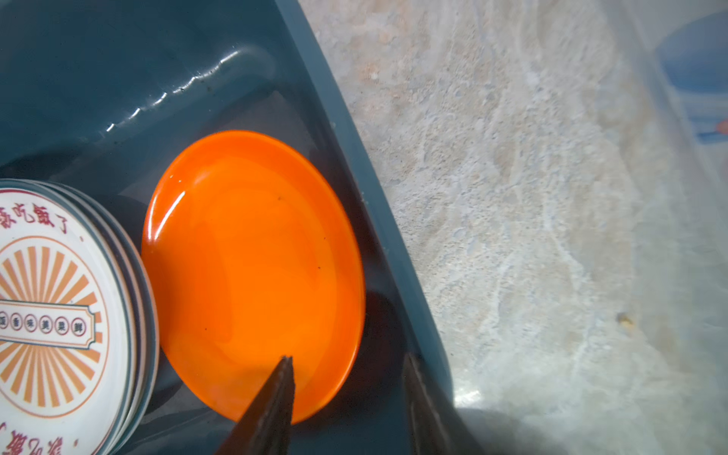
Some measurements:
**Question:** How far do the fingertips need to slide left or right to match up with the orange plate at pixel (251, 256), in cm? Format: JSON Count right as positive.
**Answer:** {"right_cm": -5.7}

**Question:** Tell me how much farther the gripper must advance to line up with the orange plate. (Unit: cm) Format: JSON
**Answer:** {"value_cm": 6.3}

